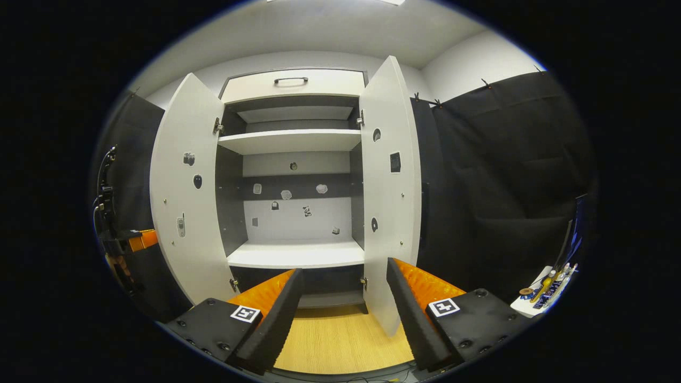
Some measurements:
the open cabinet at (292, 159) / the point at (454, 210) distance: 116.4 cm
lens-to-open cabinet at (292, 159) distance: 76.9 cm
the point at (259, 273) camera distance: 61.4 cm
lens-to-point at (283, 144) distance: 58.2 cm
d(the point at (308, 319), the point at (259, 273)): 31.5 cm
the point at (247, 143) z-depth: 52.2 cm
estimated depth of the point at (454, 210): 106.6 cm
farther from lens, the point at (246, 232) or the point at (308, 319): The point at (246, 232)
